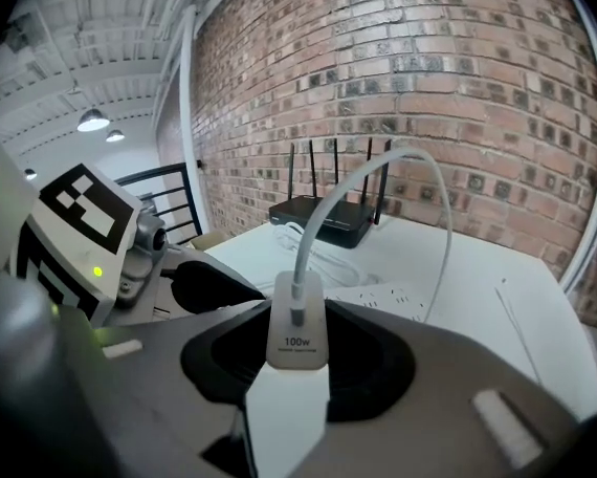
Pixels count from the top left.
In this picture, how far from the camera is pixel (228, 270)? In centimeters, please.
It's roughly 16.4cm from the lens.
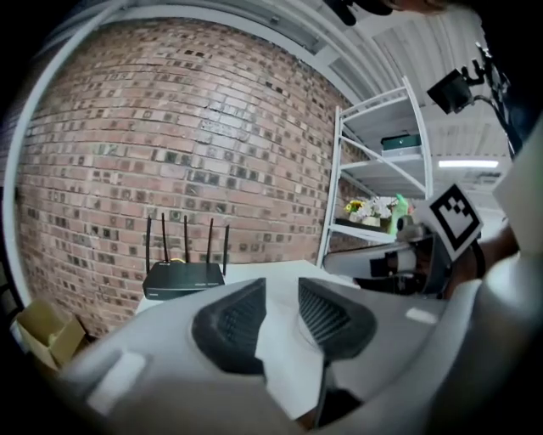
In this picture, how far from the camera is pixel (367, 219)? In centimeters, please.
It's roughly 67.3cm from the lens.
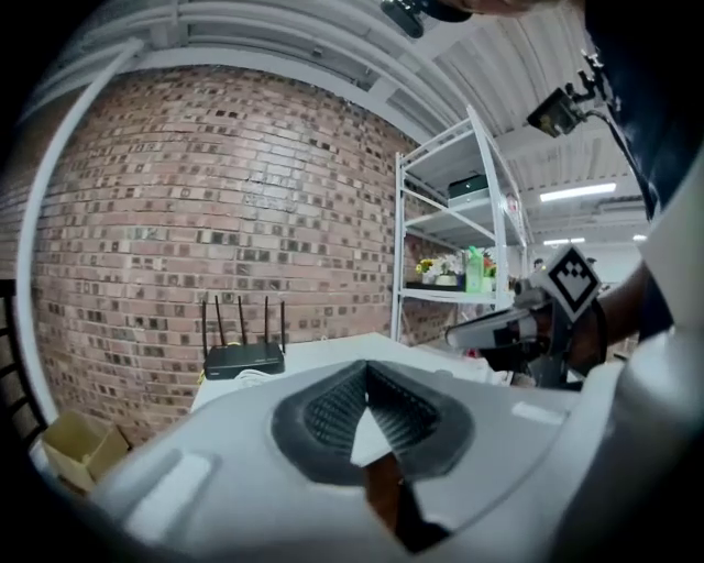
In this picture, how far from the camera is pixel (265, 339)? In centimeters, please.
It's roughly 58.0cm from the lens.
